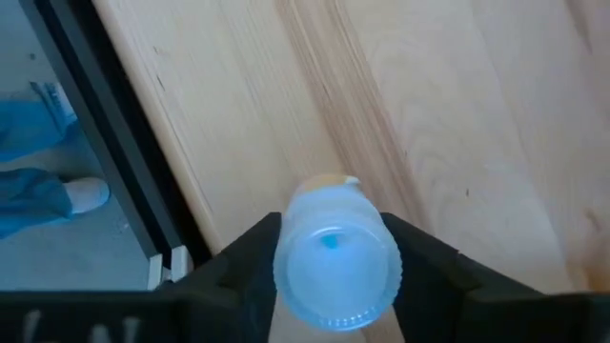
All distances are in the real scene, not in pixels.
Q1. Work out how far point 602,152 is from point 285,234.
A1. Just about 0.138 meters.

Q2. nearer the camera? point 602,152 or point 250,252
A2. Point 250,252 sits closer.

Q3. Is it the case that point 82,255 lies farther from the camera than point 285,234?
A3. Yes.

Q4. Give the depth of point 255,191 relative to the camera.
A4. It's roughly 0.138 meters from the lens.

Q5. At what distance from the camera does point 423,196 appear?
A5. The depth is 0.133 meters.

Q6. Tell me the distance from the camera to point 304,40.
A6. It's roughly 0.129 meters from the lens.

